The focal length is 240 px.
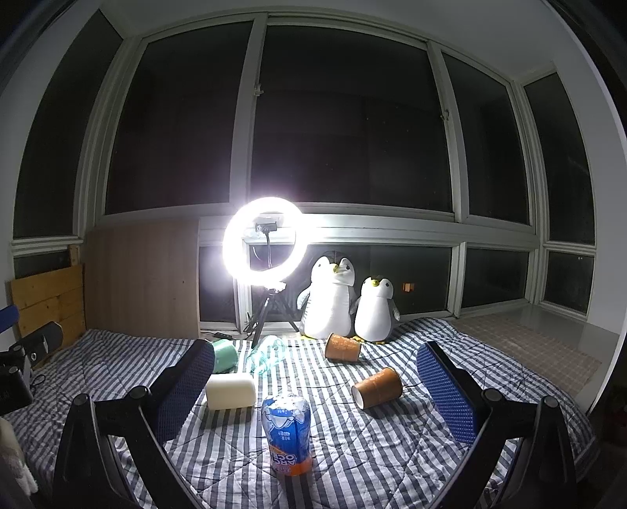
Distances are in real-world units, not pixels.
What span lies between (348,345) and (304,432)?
0.360 m

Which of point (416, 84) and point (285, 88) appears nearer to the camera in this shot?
point (285, 88)

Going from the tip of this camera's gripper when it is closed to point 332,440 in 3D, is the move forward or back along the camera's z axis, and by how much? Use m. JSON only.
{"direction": "forward", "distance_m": 0.212}

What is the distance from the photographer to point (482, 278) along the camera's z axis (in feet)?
3.268

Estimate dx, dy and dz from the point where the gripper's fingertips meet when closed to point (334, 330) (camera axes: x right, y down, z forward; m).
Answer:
(0.063, 0.157, 0.647)

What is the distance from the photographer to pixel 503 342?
65.6 centimetres

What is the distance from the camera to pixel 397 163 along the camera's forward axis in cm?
88.4

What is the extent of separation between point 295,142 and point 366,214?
1.262ft

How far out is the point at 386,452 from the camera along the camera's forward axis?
300 millimetres

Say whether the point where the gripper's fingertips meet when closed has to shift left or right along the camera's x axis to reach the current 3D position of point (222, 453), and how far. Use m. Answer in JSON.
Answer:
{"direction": "left", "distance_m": 0.150}

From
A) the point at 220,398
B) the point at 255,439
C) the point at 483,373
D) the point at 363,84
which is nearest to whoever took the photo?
the point at 255,439

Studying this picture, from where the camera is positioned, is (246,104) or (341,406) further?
(246,104)

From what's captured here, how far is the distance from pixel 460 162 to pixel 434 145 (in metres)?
0.142

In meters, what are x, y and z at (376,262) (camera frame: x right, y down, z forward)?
(0.241, -0.032, 0.925)

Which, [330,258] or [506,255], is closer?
[330,258]

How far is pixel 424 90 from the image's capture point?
2.775 feet

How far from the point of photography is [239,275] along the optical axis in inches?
26.70

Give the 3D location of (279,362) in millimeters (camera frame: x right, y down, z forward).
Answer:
(-91, 242, 608)

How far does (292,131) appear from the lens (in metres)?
0.807

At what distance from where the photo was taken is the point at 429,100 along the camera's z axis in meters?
0.857

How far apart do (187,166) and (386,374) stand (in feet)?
2.983

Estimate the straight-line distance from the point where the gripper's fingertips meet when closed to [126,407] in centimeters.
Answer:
10.0

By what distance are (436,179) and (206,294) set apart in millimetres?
1071

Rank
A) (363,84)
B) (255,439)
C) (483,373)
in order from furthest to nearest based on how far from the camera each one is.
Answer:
(363,84)
(483,373)
(255,439)

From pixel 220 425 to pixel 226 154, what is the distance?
0.830m

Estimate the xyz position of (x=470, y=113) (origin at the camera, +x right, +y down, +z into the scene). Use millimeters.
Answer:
(797, -805, 847)

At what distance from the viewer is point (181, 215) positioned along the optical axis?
754 mm
